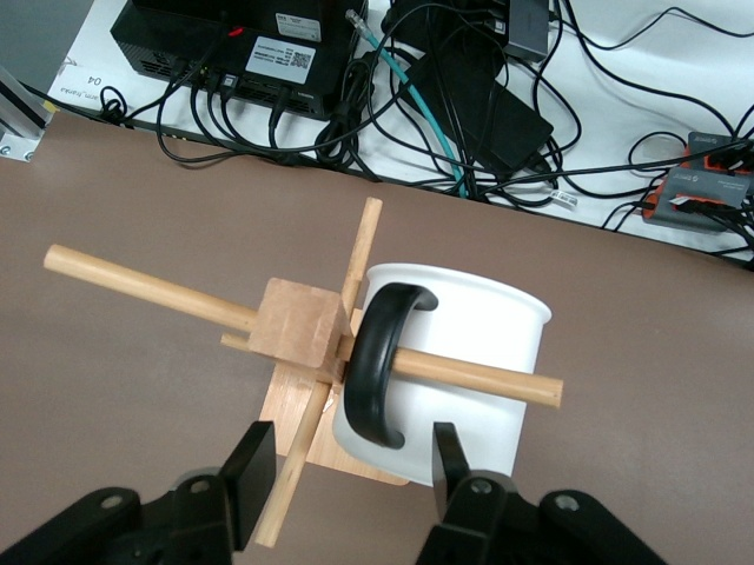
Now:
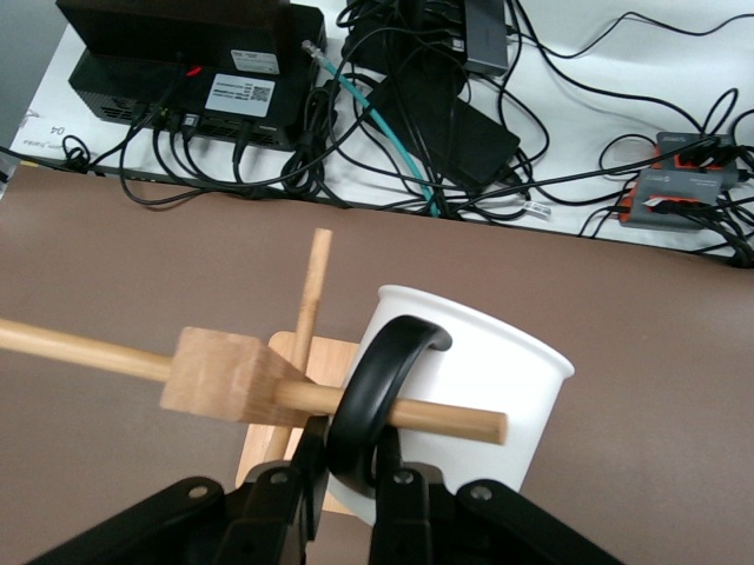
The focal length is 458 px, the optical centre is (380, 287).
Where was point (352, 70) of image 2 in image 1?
[392, 44]
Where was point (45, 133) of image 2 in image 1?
[82, 82]
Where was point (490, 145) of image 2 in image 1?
[523, 131]
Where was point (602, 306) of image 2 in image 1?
[619, 298]
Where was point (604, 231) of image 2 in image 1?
[627, 225]
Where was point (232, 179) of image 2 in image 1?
[267, 144]
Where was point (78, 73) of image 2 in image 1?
[120, 24]
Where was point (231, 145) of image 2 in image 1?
[267, 109]
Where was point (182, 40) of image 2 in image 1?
out of view
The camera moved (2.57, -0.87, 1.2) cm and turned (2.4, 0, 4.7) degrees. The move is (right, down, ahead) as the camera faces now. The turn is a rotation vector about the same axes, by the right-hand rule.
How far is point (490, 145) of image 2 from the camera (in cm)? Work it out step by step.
Same point in image 1: (523, 131)
Lens distortion: small
With the camera's turn undone = (523, 131) rotated by (-2.4, 0, -4.7) degrees = (509, 141)
Shift in x = 509 − 490 = 19 px
Pixels from centre = 509 − 380 = 129 px
Depth = (focal length × move right − pixels from centre × move ahead) / shift = (458 × 2.57 − 129 × 1.2) / 19 = (1177.06 − 154.8) / 19 = 1022.26 / 19 = 53.8 cm
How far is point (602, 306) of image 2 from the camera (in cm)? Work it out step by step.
Same point in image 1: (619, 298)
Lens distortion: small
With the camera's turn undone = (619, 298) rotated by (-2.4, 0, -4.7) degrees = (620, 298)
Shift in x = 620 − 602 = 18 px
Pixels from centre = 620 − 380 = 240 px
Depth = (focal length × move right − pixels from centre × move ahead) / shift = (458 × 2.57 − 240 × 1.2) / 18 = (1177.06 − 288) / 18 = 889.06 / 18 = 49.4 cm
